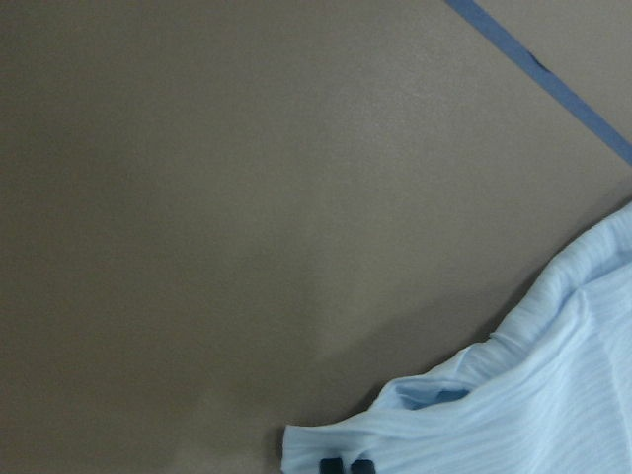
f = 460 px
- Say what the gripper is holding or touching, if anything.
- The small dark tips at the bottom edge, which may be the gripper's, appear to be at the edge of the pale blue fabric, but I can't tell whether they're gripping it.
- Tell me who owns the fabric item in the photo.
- I can't tell who owns it from the photo.
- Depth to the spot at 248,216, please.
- I'd say 0.157 metres.
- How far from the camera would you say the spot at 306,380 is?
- It's 0.164 metres away.
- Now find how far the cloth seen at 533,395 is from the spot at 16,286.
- Straight line: 0.198 metres.
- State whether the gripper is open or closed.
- I can't tell for sure, because only small dark tips that may be the gripper's show at the bottom edge.
